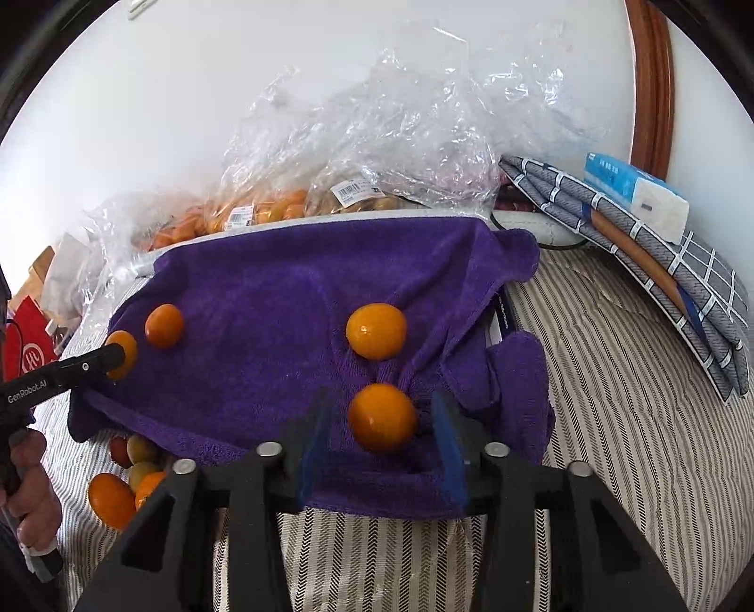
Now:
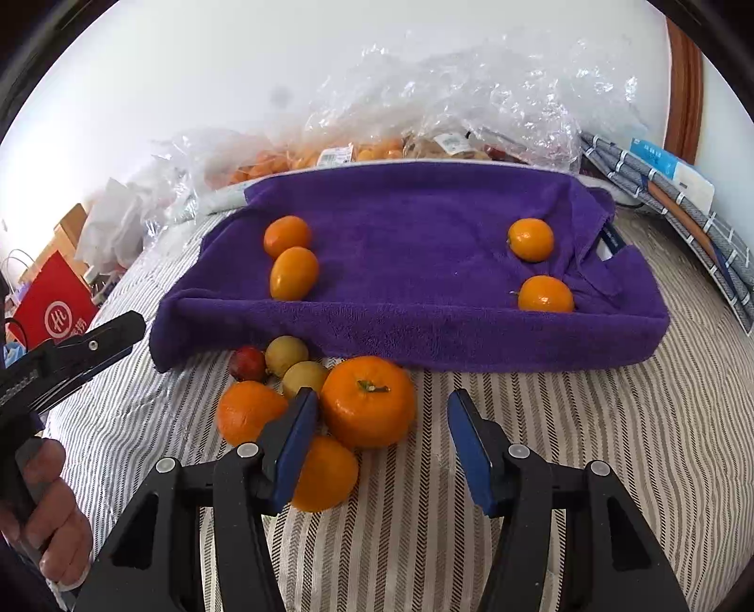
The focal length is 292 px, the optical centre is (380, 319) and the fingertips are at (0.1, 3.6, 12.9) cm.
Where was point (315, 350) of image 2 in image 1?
[162, 450]
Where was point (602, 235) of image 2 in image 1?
[495, 308]
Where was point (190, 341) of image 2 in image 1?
[96, 421]
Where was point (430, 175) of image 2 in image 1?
[310, 239]
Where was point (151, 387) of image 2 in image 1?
[78, 452]
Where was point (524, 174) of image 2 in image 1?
[416, 226]
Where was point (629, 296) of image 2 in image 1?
[507, 408]
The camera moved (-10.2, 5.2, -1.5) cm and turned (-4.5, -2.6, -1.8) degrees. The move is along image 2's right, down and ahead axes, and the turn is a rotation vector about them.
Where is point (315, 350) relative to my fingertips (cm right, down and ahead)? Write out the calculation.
Match in image 1: (162, 450)
Lens distortion: too large to triangulate
Estimated depth ≈ 16.0 cm
Right of the camera = (x − centre x) × depth / focal length = (315 − 380) × 16.0 / 292 = -3.6 cm
Down from the camera = (y − centre y) × depth / focal length = (350 − 319) × 16.0 / 292 = 1.7 cm
Offset = (right, down, depth) − fingertips = (-3.6, 1.7, 16.0) − (0.1, 3.6, 12.9) = (-3.7, -1.9, 3.1) cm
Between the fingers? no
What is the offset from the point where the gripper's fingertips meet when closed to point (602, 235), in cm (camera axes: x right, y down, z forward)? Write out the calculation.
Match in image 1: (495, 308)
Lens distortion: too large to triangulate
Estimated depth ≈ 18.0 cm
Right of the camera ≈ 18.1 cm
Down from the camera ≈ -6.9 cm
Offset = (right, down, depth) − fingertips = (18.1, -6.9, 18.0) − (0.1, 3.6, 12.9) = (18.0, -10.5, 5.1) cm
Between the fingers? no
